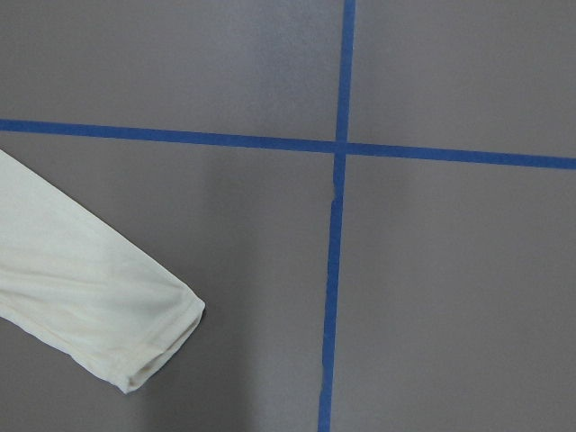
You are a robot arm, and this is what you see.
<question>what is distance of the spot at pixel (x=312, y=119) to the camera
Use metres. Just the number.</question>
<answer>0.356</answer>
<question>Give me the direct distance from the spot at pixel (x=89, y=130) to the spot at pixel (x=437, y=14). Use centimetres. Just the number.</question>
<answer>31.6</answer>
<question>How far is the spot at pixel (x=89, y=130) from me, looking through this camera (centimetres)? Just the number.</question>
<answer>35.5</answer>
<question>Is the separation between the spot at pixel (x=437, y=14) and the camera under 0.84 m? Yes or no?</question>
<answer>yes</answer>
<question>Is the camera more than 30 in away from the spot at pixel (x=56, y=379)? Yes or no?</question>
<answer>no</answer>
